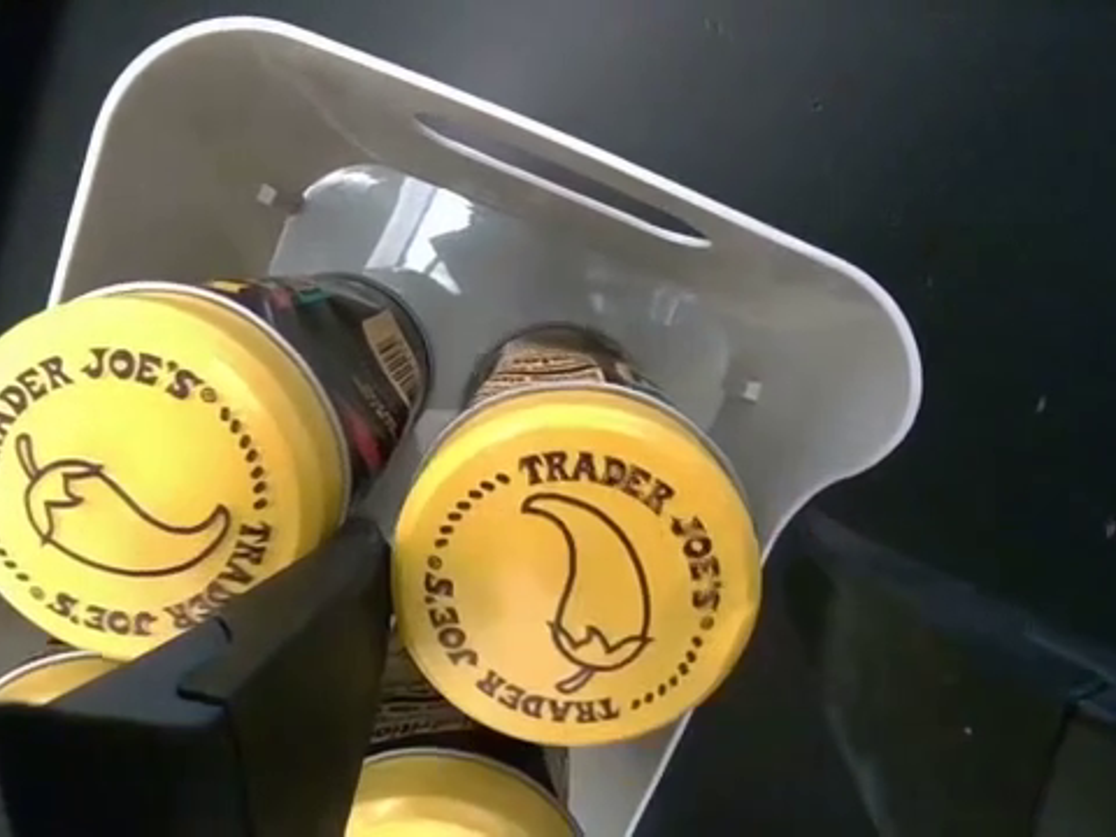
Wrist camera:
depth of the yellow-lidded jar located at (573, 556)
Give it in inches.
3.6 in.
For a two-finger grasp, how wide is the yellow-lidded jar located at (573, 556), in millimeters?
45 mm.
